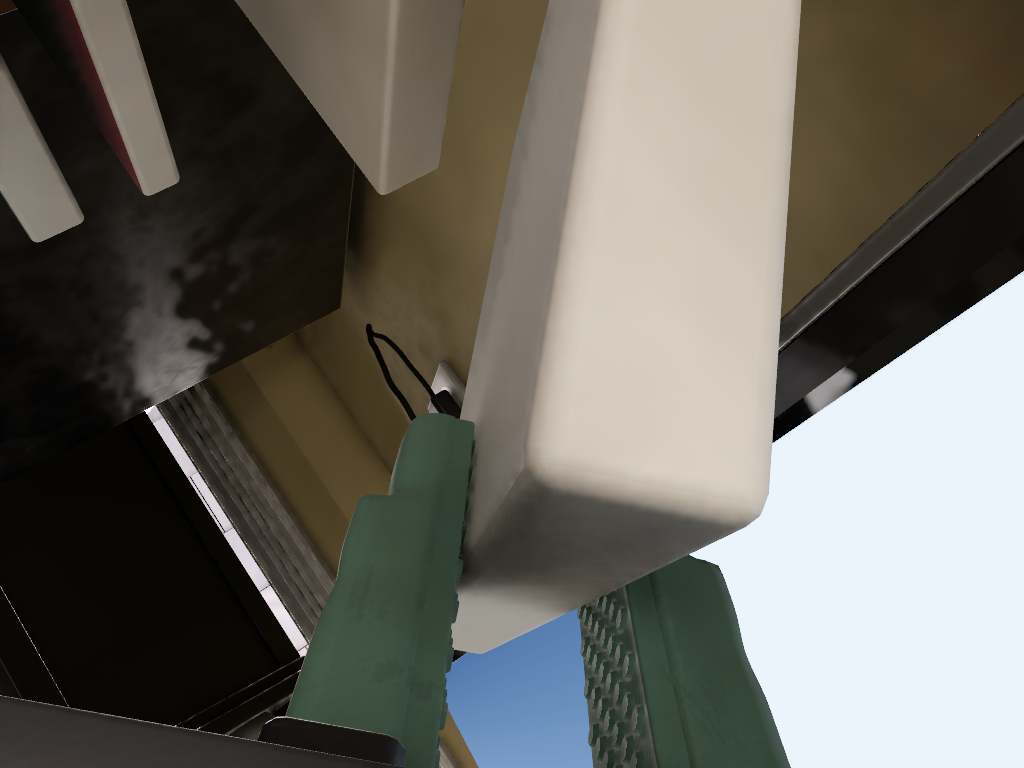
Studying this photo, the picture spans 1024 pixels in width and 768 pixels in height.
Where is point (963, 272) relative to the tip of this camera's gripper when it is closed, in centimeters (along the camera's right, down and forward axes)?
(8.2, -3.8, 1.6)

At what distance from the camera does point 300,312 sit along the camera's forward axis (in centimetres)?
105.8

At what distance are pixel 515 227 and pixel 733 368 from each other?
9.4 cm

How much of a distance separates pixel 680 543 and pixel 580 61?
49 millimetres

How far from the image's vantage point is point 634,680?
10.0 cm

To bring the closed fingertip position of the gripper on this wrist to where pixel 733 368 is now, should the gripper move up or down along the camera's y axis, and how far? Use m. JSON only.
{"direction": "up", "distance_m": 0.018}

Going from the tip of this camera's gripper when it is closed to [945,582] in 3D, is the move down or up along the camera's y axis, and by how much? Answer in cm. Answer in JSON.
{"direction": "down", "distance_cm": 2.8}

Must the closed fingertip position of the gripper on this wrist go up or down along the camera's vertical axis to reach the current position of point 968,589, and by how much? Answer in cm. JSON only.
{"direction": "down", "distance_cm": 2.8}

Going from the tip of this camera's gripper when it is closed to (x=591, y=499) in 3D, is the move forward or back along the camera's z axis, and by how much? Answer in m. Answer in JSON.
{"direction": "back", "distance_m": 0.082}

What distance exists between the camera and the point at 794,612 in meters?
0.26

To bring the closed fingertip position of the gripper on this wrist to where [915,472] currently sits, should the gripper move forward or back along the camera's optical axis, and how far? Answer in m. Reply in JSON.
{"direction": "forward", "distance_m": 0.045}

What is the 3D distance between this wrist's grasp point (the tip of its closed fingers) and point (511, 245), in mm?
43

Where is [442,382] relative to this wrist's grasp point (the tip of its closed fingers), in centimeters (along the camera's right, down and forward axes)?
(-8.1, -1.9, 86.4)

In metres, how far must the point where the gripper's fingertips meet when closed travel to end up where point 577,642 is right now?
0.31

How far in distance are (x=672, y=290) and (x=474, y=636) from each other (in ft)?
0.45

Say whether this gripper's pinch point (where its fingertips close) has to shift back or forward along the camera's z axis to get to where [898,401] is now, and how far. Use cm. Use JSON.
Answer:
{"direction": "forward", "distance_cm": 4.1}

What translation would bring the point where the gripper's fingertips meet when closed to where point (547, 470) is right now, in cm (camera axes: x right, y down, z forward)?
(0.0, -1.0, -8.4)

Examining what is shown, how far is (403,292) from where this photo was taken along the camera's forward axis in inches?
39.38

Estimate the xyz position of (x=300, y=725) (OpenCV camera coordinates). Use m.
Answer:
(-0.018, 0.029, 0.076)

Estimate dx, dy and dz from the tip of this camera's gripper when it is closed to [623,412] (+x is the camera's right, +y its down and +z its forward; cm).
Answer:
(0.6, -1.5, -8.2)
